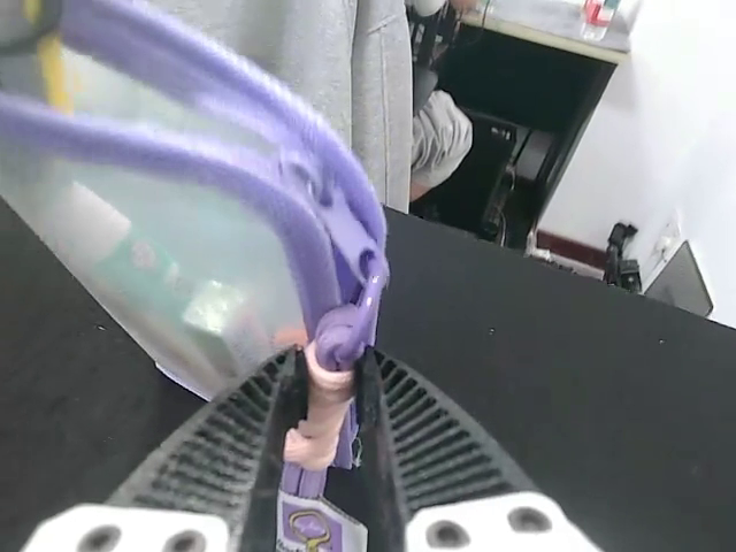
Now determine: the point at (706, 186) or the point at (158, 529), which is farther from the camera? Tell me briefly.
The point at (706, 186) sits farther back.
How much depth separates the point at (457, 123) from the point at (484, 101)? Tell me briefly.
1.7 feet behind.
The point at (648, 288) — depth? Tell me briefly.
About 4.7 feet from the camera.
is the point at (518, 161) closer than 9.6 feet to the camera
yes
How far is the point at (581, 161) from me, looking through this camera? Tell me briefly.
Looks like 5.5 feet.
